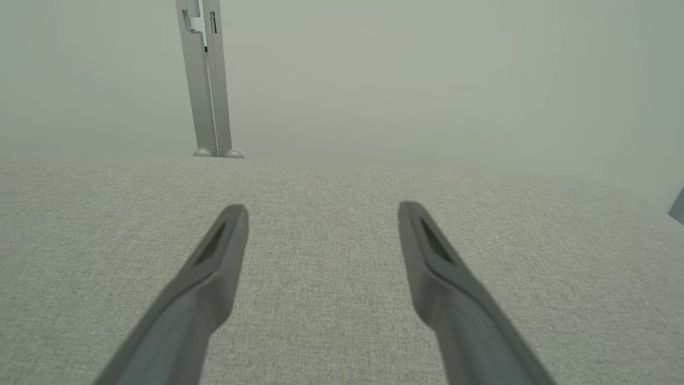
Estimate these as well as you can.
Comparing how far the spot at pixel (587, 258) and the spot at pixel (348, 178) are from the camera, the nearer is the spot at pixel (587, 258).
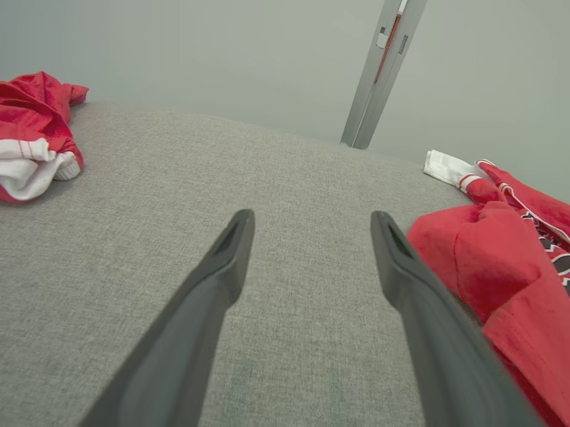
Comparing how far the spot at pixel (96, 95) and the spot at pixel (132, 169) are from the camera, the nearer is the spot at pixel (132, 169).
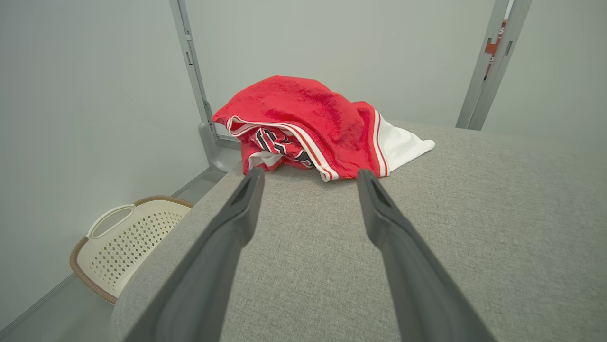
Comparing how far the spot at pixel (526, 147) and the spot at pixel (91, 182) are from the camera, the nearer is the spot at pixel (526, 147).
